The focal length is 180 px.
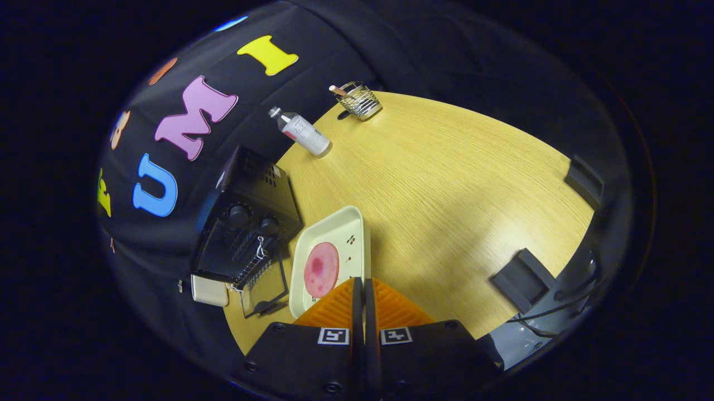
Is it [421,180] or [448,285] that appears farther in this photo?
[421,180]

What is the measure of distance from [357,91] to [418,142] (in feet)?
0.71

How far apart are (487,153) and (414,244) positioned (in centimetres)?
19.0

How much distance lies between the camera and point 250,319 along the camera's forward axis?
351 millimetres

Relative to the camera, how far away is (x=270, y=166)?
44.8 centimetres

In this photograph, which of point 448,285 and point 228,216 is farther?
point 228,216

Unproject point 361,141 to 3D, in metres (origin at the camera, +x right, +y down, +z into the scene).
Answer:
(-0.001, -0.174, 0.391)

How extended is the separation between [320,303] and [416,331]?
0.204 feet

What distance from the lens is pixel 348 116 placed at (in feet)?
1.58

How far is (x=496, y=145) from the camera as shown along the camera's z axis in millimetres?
210

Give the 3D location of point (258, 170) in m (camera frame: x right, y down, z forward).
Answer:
(-0.242, -0.101, 0.370)

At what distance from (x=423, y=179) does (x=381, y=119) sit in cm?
23.2

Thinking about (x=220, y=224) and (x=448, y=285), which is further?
(x=220, y=224)

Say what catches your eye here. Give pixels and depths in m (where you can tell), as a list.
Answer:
- cream tray [341, 228]: 0.223 m
- wire basket [360, 101]
- black toaster oven [245, 217]: 0.272 m
- wire rack [247, 262]
- small white bottle [304, 132]: 0.386 m
- cream block [210, 289]

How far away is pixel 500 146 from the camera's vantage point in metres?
0.21

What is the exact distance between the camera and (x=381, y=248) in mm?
258

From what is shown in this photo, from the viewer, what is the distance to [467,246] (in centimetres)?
19.0

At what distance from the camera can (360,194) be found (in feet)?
1.07
